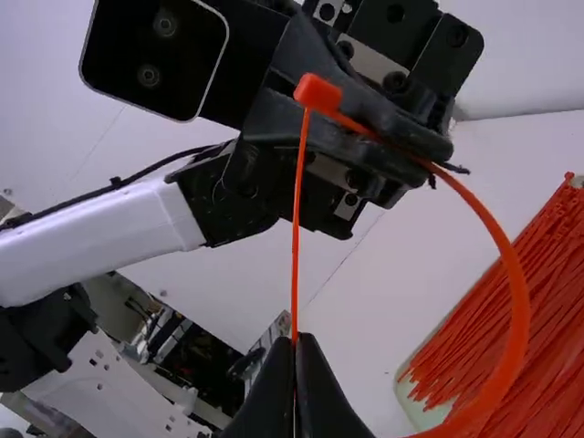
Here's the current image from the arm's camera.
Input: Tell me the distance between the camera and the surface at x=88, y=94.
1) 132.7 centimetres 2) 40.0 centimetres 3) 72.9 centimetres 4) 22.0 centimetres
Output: 3) 72.9 centimetres
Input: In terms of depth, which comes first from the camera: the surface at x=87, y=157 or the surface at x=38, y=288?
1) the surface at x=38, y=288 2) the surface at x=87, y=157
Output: 1) the surface at x=38, y=288
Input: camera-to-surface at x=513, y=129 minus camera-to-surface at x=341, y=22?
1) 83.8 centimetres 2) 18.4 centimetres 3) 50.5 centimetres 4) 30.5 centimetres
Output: 3) 50.5 centimetres
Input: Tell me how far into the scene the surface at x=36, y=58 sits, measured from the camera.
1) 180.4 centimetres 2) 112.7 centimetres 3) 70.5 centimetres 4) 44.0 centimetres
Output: 3) 70.5 centimetres
